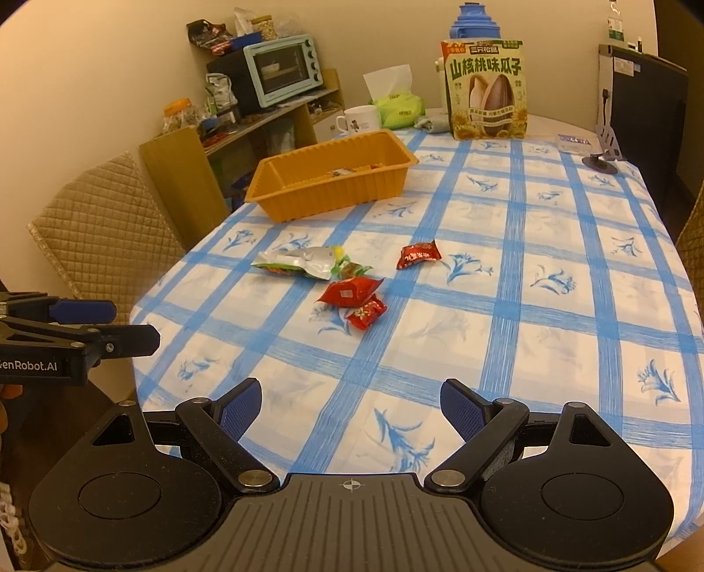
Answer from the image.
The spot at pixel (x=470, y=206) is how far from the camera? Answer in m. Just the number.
0.463
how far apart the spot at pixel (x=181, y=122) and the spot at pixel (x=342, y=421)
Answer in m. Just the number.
1.227
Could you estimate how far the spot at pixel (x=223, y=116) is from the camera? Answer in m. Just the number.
1.041
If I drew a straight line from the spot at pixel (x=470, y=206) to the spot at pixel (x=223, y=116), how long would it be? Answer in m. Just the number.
1.052
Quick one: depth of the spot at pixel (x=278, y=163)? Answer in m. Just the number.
0.617
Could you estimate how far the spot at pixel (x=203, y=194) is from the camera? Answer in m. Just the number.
1.029
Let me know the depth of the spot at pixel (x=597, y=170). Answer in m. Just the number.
0.498
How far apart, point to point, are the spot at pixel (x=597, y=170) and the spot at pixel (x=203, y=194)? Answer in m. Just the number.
1.163
